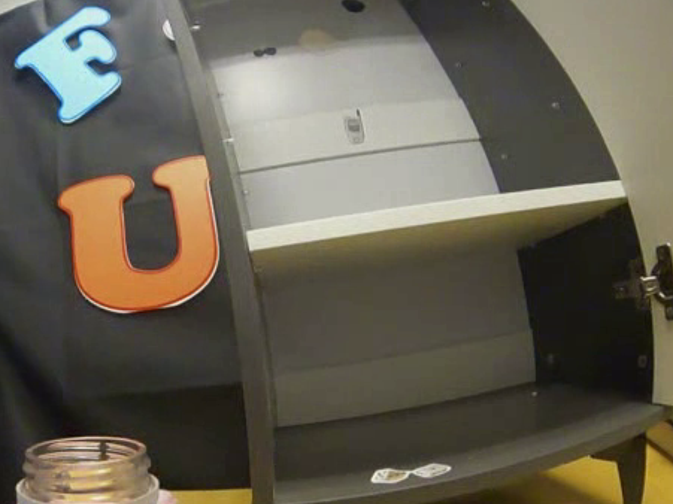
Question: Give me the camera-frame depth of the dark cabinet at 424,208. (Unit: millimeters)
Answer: about 331 mm

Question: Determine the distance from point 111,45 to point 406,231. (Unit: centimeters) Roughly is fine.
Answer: about 92 cm

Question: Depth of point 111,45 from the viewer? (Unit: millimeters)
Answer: about 907 mm

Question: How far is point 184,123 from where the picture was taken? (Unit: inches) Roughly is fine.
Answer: about 33 in

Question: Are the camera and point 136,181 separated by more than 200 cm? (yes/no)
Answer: no

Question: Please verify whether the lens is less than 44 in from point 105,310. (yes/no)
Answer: yes

